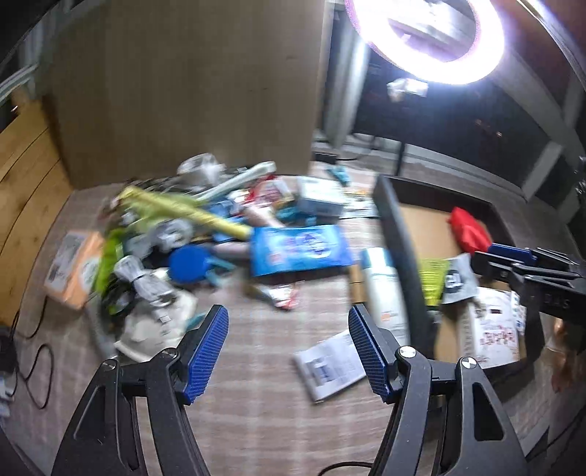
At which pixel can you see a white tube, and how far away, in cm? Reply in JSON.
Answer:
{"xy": [385, 289], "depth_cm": 23.6}

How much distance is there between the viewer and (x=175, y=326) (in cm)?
20.3

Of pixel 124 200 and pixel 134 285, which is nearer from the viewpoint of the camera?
pixel 134 285

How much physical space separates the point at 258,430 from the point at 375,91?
1.931ft

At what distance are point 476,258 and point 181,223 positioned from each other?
31.4 cm

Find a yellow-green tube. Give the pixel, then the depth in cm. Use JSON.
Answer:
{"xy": [183, 211], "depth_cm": 26.3}

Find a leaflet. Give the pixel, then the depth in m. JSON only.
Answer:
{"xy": [330, 364], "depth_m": 0.207}

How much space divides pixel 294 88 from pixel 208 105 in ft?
0.442

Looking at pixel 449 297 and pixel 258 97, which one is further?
pixel 258 97

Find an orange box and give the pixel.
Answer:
(73, 271)

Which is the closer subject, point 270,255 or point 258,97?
point 270,255

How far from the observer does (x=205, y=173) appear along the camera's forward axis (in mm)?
313

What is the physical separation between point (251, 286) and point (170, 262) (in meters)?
0.101

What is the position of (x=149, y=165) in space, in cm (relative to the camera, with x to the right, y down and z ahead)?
(-26.1, -15.4, 34.0)

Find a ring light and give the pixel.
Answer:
(429, 37)

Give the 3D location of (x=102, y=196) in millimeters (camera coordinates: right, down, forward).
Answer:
(-382, -106, 329)

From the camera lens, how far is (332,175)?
39.0 centimetres

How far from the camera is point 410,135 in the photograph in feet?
1.534

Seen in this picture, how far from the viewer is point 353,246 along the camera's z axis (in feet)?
0.993

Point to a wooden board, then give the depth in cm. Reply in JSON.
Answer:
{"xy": [190, 84], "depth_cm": 25.4}

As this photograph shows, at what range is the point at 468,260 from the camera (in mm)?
248

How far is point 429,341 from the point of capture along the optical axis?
7.32 inches

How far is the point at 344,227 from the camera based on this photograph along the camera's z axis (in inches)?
12.63
